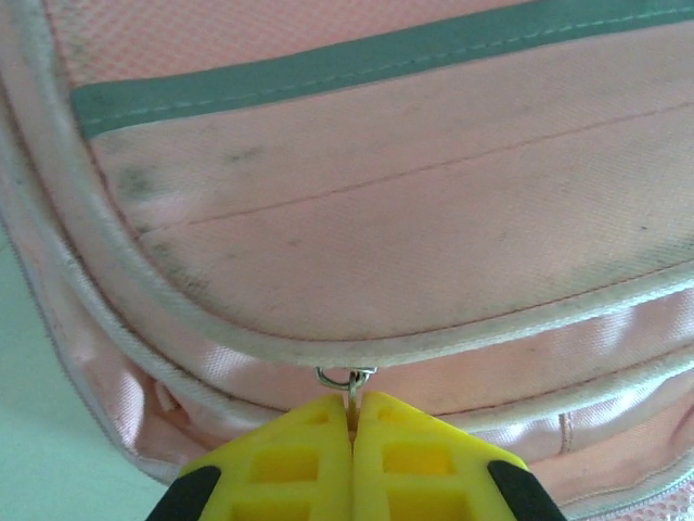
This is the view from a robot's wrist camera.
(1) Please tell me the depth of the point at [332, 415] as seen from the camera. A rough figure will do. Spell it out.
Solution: eight centimetres
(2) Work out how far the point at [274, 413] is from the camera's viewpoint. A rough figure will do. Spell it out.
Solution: ten centimetres
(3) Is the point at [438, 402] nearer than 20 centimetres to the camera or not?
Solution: yes
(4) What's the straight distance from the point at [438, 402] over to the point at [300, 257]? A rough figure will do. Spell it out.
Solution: five centimetres
